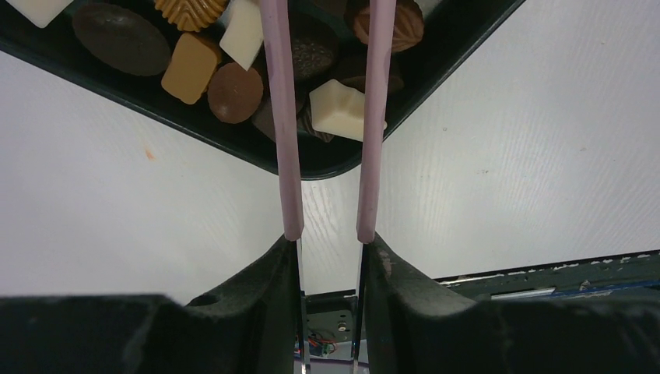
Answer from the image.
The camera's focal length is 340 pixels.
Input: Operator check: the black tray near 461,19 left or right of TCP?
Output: right
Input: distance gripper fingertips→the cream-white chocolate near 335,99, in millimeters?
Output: 59
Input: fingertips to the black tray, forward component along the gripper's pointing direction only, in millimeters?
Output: 70
